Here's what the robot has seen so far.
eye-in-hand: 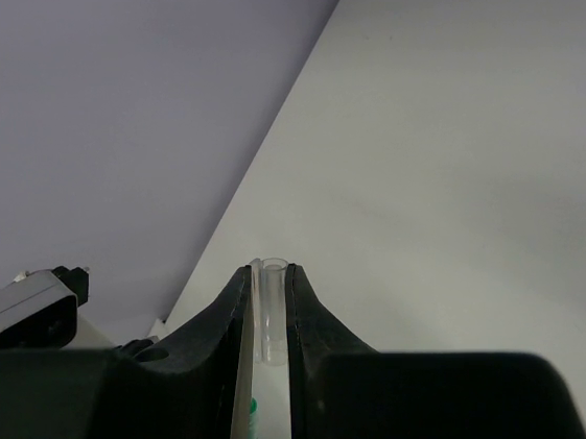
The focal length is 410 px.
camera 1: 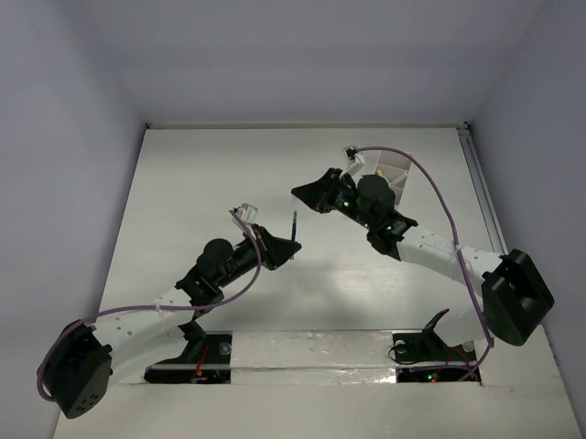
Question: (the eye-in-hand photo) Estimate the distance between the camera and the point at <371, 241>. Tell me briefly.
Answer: Its depth is about 44.2 cm.

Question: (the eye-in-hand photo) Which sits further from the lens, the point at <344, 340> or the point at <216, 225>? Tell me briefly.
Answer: I think the point at <216, 225>.

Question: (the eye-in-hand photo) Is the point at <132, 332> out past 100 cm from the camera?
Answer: no

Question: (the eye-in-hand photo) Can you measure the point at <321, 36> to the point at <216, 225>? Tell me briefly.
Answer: Around 37.1 cm, point to point.

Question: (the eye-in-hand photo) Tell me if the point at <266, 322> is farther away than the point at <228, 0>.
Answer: no

